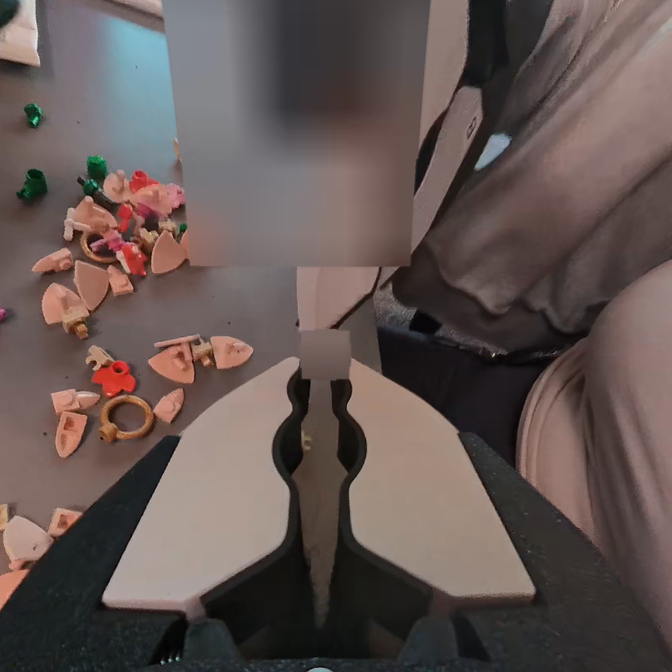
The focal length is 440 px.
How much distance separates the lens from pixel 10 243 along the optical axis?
188mm

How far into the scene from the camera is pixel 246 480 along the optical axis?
0.263 feet

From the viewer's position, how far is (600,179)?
0.264m

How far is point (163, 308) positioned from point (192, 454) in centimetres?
13.0

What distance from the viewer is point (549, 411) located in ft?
0.954

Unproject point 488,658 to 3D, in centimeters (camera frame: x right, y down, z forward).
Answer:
(2.0, 4.2, 5.2)

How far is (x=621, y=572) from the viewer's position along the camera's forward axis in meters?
0.213

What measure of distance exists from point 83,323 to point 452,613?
0.173 metres

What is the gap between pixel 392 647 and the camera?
6.12 inches

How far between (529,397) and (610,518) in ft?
0.325

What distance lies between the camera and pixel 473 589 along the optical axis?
0.061m

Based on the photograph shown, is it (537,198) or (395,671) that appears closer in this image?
(395,671)

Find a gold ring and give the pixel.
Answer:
(126,416)

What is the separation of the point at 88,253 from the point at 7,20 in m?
0.105

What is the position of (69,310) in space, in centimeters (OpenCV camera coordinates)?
(-10.9, -0.8, 17.7)

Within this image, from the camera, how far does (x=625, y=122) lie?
25.3 centimetres
